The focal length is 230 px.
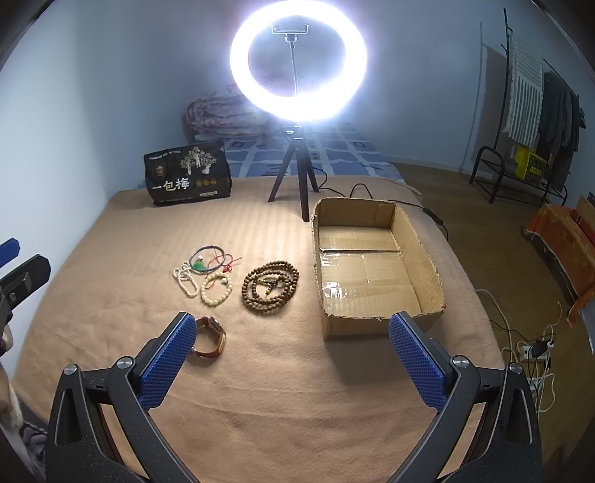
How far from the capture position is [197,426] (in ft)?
0.630

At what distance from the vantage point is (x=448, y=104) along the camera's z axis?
1.262 metres

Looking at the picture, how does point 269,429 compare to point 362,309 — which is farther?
point 362,309

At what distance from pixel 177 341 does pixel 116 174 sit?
33.53 inches

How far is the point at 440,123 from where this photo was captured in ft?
4.561

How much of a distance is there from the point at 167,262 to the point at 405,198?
609 millimetres

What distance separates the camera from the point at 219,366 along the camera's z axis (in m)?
0.257

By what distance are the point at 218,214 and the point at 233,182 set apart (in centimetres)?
16.2

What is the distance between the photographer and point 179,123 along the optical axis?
100.3 cm

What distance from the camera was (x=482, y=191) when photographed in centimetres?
136.9

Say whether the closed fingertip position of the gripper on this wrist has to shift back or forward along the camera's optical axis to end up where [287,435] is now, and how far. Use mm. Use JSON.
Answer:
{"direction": "forward", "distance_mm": 63}

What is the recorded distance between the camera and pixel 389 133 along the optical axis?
5.015 feet

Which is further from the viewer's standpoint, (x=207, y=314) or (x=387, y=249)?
(x=387, y=249)

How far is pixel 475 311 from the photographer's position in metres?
0.294

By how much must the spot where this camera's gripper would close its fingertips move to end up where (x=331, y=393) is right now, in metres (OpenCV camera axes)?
(0.045, 0.139, 0.101)

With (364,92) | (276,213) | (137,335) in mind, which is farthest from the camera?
(364,92)

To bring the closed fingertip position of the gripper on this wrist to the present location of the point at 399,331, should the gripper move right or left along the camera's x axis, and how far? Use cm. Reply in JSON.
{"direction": "right", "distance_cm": 4.9}

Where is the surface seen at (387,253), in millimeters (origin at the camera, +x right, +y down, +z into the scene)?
(173, 12, 397)

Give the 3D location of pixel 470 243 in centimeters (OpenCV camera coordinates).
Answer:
(90.9, -1.8, 91.8)

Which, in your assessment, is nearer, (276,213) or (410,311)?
(410,311)

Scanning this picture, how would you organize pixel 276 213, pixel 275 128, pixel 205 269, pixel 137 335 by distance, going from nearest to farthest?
pixel 137 335
pixel 205 269
pixel 276 213
pixel 275 128

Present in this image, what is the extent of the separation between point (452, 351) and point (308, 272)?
26.7 centimetres

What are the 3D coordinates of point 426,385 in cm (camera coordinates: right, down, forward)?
(5.0, 5.3, 6.4)

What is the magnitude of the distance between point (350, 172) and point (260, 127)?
2.147 ft

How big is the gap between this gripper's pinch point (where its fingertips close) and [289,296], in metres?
0.211

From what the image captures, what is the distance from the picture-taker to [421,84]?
1.208 meters

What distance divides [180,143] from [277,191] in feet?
2.793
